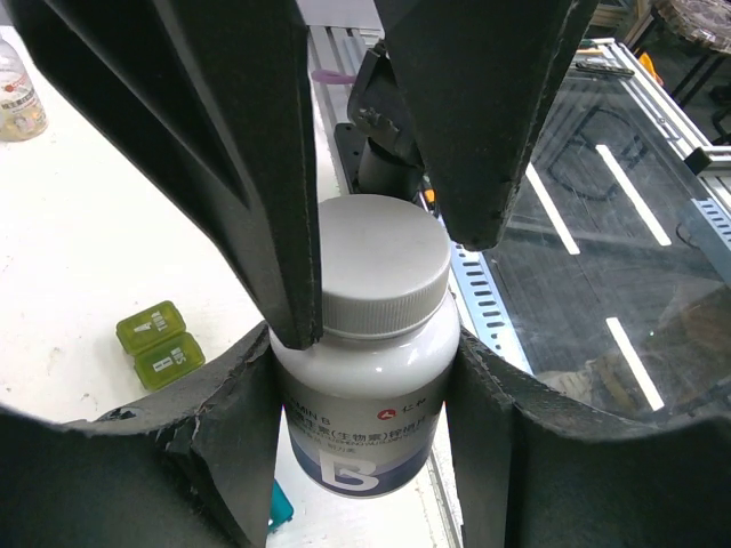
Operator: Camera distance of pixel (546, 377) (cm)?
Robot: Somewhere near 38.4 cm.
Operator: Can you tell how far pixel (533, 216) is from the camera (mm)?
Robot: Looks like 493 mm.
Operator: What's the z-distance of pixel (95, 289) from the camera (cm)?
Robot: Looks like 34.1 cm.
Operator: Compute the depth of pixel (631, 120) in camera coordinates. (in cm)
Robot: Around 65.0 cm.
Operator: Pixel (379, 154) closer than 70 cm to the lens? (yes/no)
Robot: Yes.
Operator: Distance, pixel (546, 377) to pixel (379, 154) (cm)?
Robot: approx 24.2 cm
